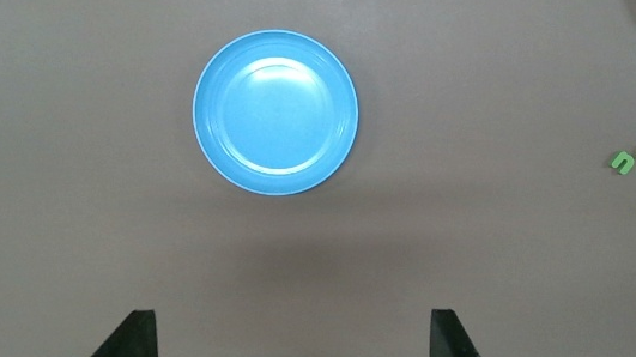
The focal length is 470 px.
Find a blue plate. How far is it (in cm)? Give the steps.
Location: (274, 100)
Opposite edges: (193, 112), (357, 112)
Size in pixels = 357 − 193 = 164 px
Physical size ≈ 19.6 cm
Depth = focal length × physical size ÷ size in pixels = 470 × 19.6 ÷ 164 = 56.2 cm
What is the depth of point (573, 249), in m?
0.59
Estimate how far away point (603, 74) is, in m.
0.56
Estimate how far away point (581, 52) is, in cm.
56.1
